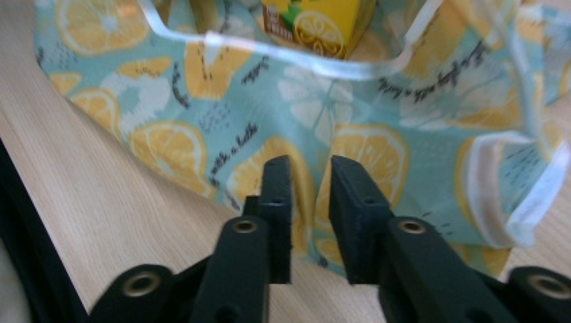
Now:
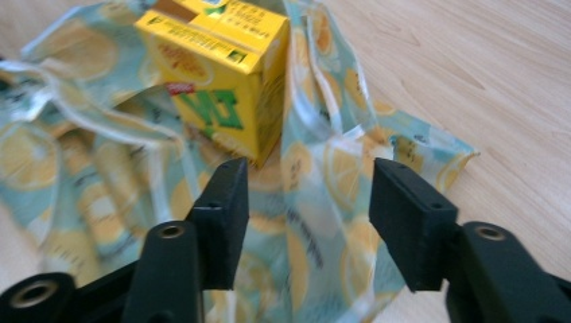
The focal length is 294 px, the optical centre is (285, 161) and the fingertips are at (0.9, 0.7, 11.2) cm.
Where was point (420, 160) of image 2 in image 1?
[548, 43]
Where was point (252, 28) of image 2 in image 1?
out of view
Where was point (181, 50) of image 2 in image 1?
out of view
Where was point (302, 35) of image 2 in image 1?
out of view
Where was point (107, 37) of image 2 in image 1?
out of view
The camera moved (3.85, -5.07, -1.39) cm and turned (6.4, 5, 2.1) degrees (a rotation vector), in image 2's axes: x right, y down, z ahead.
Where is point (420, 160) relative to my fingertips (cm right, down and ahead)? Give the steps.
Match in image 1: (548, 43)
Lens distortion: small
Corrected for the turn = (548, 43) rotated by (-6.4, -5, -2.1) degrees = (493, 78)
Parallax in y = 78 − 160 = -82 px
Pixels from centre = 78 − 161 = -83 px
Depth = (focal length × move down − pixels from centre × move ahead) / parallax = (294 × (-5.07) − (-83) × (-1.39)) / (-82) = (-1490.58 − 115.37) / (-82) = -1605.95 / (-82) = 19.6 cm
Right of the camera ≈ 9.1 cm
Down from the camera ≈ 0.0 cm
Offset = (right, down, depth) − fingertips = (9.1, 0.0, 19.6) − (0.9, 0.7, 11.2) = (8.2, -0.7, 8.4) cm
Is that point where the fingertips would close? no
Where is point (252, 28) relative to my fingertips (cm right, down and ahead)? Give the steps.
Match in image 1: out of view, so can't triangulate
Depth by eye ≈ 13.6 cm
Right of the camera = (x − centre x) × depth / focal length = (252 − 285) × 13.6 / 294 = -1.5 cm
Down from the camera = (y − centre y) × depth / focal length = (28 − 161) × 13.6 / 294 = -6.2 cm
Offset = (right, down, depth) − fingertips = (-1.5, -6.2, 13.6) − (0.9, 0.7, 11.2) = (-2.4, -6.9, 2.4) cm
Is that point where the fingertips would close? no
